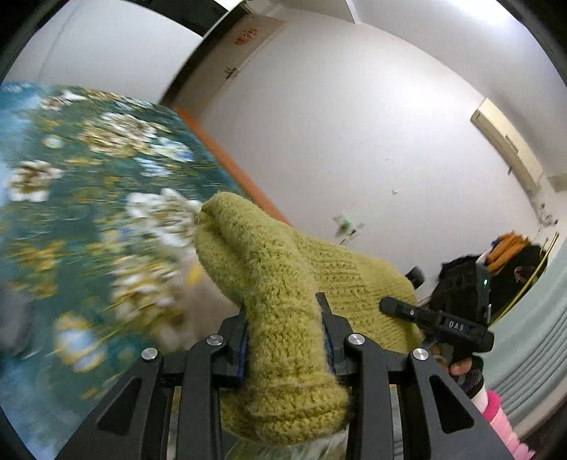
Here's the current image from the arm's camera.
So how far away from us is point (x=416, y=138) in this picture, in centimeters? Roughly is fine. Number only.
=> 144
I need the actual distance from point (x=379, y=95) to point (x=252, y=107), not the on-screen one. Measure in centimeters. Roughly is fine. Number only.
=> 137
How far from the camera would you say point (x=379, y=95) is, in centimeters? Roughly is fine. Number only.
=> 150
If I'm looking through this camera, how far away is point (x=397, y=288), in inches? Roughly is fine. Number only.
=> 9
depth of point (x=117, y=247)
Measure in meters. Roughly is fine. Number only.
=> 0.31
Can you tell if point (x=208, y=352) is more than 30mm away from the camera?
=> yep
